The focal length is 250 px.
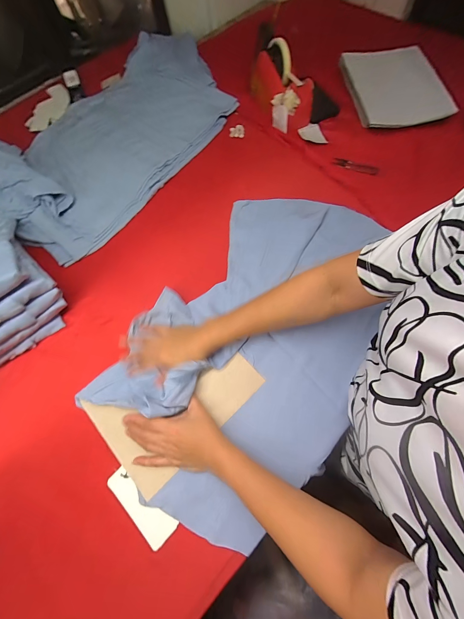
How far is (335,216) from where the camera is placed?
0.508 meters

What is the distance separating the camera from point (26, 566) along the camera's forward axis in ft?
1.151

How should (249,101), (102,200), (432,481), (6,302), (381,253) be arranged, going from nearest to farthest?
(432,481) → (381,253) → (6,302) → (102,200) → (249,101)

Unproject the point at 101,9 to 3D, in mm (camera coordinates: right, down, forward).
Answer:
(-520, -1192, 994)

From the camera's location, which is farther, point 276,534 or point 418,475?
point 276,534

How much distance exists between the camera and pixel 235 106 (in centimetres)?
65.7

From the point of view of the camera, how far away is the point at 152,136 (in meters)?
0.659

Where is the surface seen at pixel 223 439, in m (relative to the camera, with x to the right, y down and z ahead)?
(-0.012, 0.194, 0.374)

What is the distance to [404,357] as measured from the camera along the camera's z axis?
24.2 centimetres

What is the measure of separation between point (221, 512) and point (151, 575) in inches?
4.80

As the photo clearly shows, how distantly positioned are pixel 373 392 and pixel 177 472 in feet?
1.025

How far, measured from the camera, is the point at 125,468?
39.4 cm

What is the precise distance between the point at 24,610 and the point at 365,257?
637 millimetres

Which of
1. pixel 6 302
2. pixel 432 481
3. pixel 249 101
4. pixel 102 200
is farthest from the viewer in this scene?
pixel 249 101

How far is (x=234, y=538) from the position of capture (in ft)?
1.162

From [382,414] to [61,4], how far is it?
1749 millimetres

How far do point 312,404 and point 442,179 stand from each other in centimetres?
63.9

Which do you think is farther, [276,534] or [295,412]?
[295,412]

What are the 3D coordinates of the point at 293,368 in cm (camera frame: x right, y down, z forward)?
(10.6, 10.2, 43.1)

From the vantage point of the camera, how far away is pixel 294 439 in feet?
1.312

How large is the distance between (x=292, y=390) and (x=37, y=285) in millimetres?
463

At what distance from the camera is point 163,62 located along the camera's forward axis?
2.371ft

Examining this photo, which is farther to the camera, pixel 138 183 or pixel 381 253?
pixel 138 183
